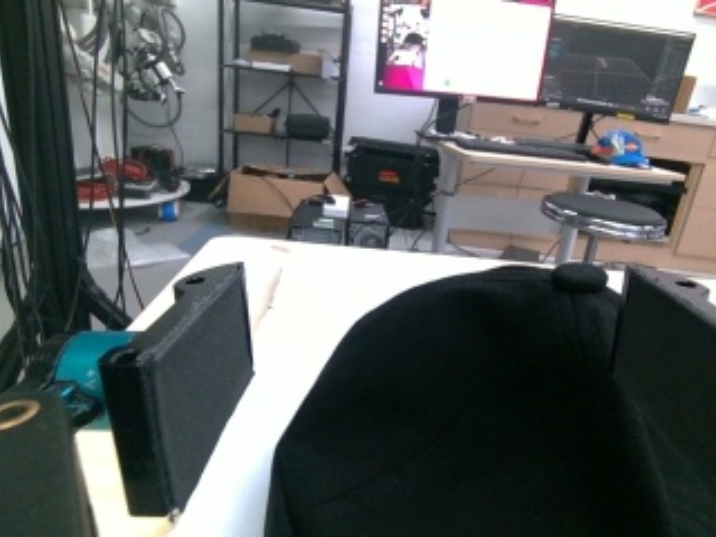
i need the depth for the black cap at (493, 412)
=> 14.5 cm
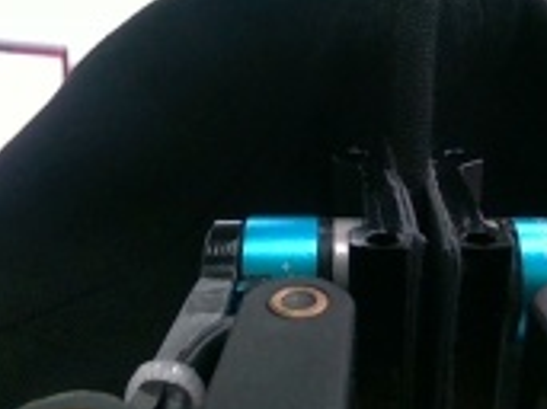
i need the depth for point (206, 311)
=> 8.2 cm
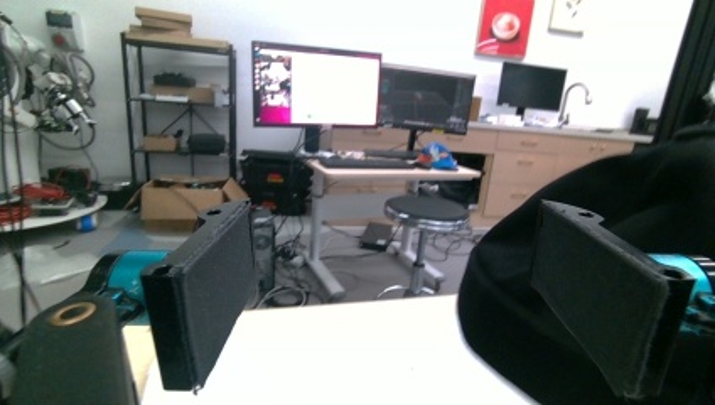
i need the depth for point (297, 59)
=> 167.3 cm
